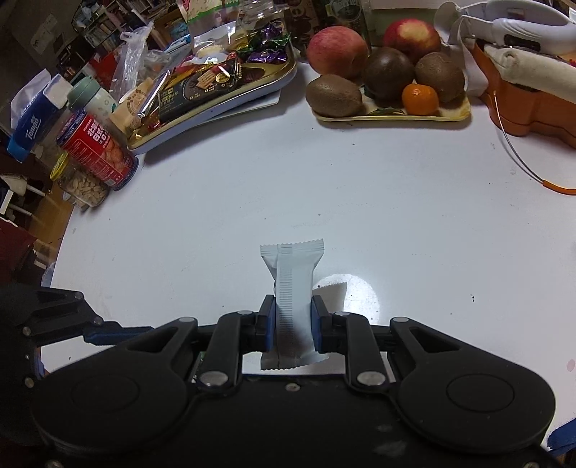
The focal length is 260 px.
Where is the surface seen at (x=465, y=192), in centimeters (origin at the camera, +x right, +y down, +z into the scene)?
(15.8, -4.2, 21.2)

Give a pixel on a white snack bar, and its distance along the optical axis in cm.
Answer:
(292, 288), 14.4 cm

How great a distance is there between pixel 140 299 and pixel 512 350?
15.20 inches

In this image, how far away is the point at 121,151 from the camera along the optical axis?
383mm

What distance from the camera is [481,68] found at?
0.695 feet

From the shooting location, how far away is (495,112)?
21.7cm

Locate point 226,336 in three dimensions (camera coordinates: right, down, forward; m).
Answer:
(-0.022, 0.031, 0.079)

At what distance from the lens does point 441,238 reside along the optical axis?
0.668 feet

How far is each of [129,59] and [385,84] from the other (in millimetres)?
579

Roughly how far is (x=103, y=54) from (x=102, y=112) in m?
3.05

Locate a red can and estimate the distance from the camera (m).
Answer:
(99, 151), 0.340 m

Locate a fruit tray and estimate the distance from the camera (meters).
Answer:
(392,115), 0.256 meters

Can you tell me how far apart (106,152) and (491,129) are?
553 millimetres

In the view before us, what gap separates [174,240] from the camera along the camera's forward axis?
30.3 cm

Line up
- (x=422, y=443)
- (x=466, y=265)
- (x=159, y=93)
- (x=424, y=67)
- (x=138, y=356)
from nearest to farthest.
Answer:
(x=422, y=443), (x=138, y=356), (x=466, y=265), (x=424, y=67), (x=159, y=93)

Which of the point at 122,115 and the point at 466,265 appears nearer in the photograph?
the point at 466,265

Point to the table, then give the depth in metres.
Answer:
(360, 202), 0.243 metres

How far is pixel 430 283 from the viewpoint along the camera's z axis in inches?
7.59

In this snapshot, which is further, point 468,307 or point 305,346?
point 468,307

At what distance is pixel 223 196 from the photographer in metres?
0.30

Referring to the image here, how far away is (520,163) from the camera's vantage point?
20.0 centimetres
